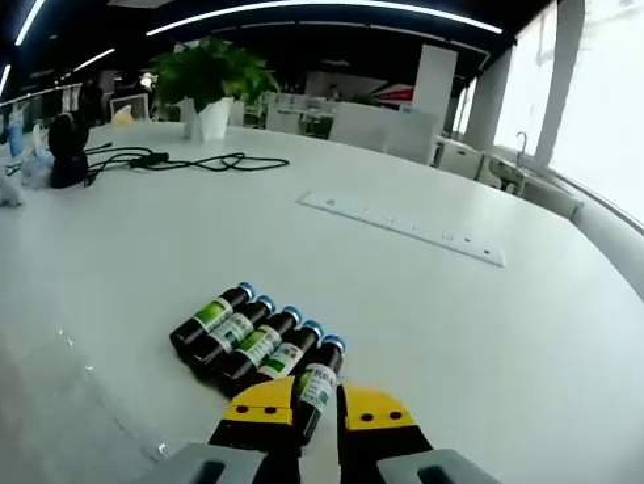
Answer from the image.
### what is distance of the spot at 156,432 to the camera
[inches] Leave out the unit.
3.9

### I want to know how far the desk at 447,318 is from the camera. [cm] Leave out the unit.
20.9

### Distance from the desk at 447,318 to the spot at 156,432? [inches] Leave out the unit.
8.8

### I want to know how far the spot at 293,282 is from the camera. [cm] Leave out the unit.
22.7

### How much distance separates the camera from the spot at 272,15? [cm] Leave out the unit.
378.0

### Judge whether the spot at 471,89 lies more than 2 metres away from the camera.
yes

